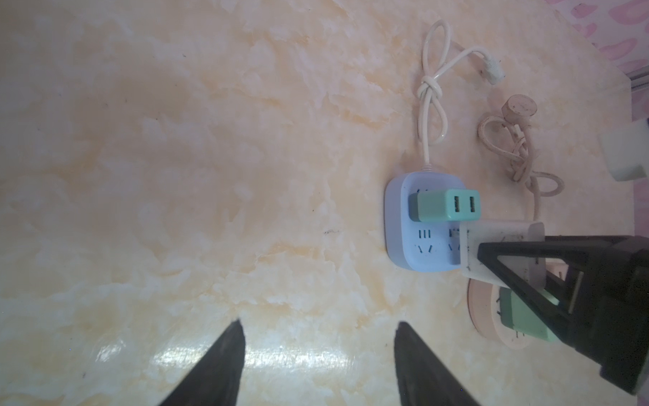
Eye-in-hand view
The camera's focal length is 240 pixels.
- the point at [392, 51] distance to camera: 28.9 cm
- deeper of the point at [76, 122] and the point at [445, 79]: The point at [445, 79]
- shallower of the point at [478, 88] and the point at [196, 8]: The point at [196, 8]
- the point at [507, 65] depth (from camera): 38.0 cm
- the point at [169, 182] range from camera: 18.9 cm
